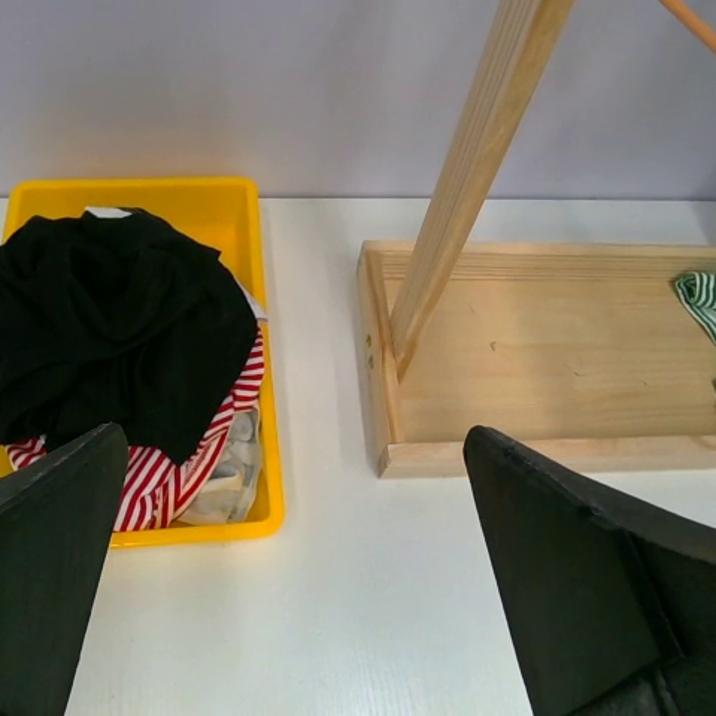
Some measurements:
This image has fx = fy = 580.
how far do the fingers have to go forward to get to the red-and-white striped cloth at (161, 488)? 13.5 centimetres.
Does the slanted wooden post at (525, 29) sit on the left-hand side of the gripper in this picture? Nope.
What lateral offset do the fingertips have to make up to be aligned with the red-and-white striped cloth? Left by 11.2 centimetres.
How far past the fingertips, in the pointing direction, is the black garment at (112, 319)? 19.0 centimetres.
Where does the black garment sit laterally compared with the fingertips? Left by 13.0 centimetres.
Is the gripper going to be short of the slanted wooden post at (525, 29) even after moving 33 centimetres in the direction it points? Nope.
